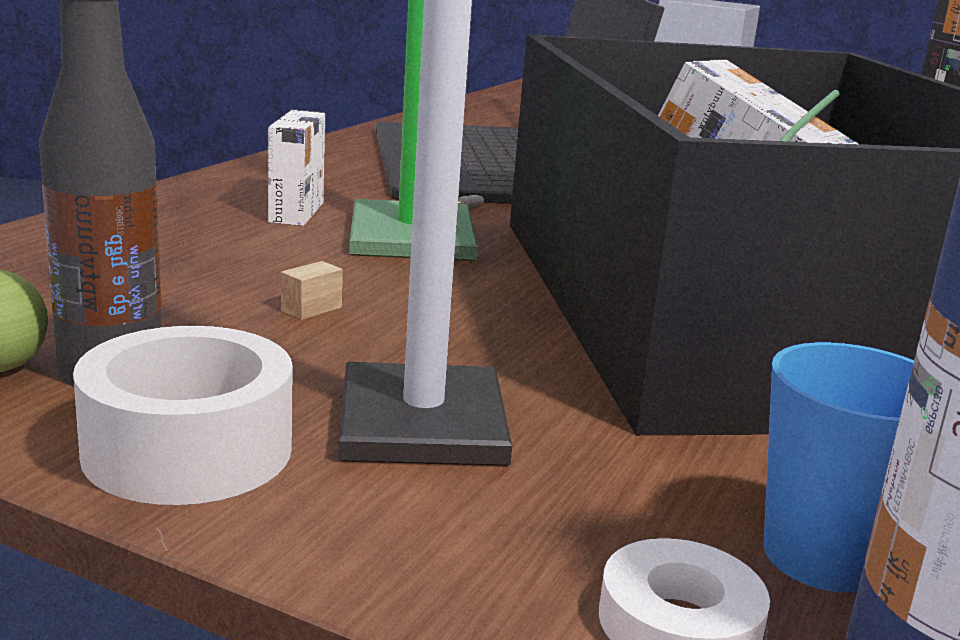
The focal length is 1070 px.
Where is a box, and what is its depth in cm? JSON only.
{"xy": [296, 167], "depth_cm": 90.6}
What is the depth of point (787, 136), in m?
0.767
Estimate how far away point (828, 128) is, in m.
0.822
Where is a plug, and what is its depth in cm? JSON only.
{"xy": [471, 201], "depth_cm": 100.7}
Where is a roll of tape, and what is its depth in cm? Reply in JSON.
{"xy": [183, 432], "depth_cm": 49.5}
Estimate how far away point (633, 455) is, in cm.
58.7
